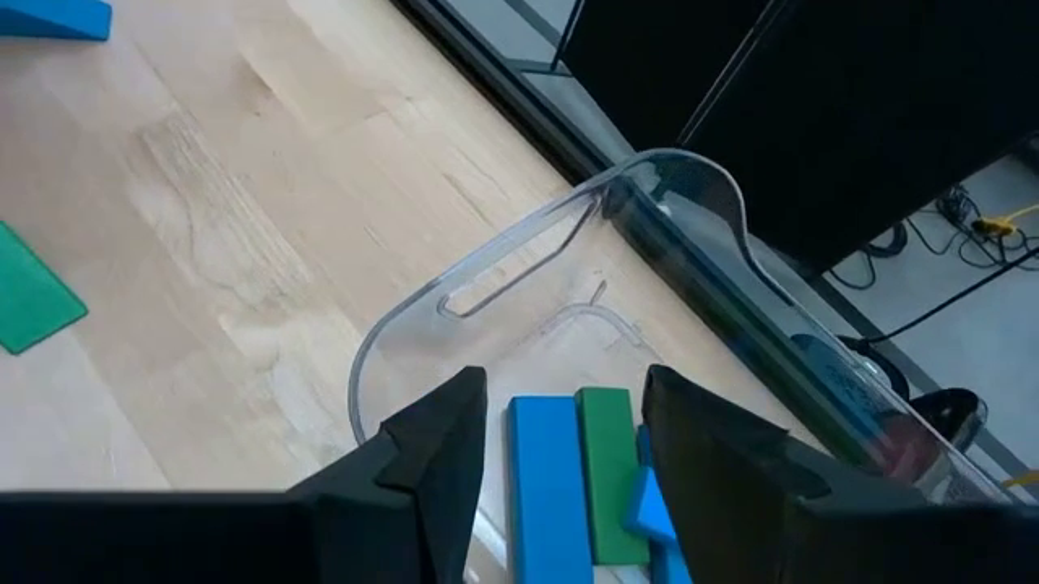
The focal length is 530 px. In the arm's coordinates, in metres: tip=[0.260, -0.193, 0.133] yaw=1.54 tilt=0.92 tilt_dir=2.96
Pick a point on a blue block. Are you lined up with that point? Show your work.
Blue block: at (549, 542)
Going straight down, the gripper lands at: (485, 503)
Error right in the picture ≈ 0.025 m
Error up in the picture ≈ -0.016 m
Picture right, in the arm's axes = (cos(yaw), sin(yaw)) = (cos(1.54), sin(1.54)) = (0.031, 1.000)
Picture up, in the arm's axes = (-sin(yaw), cos(yaw)) = (-1.000, 0.031)
Move = error right × picture right + error up × picture up = 0.025 × (0.031, 1.000) + (-0.016) × (-1.000, 0.031) = (0.017, 0.025) m
Goal = tip + move = (0.260, -0.193) + (0.017, 0.025) = (0.277, -0.168) m
Distance to move = √(0.017² + 0.025²) = 0.030 m
Lined up (within 0.02 m)? 0.030 ≥ 0.02, so no
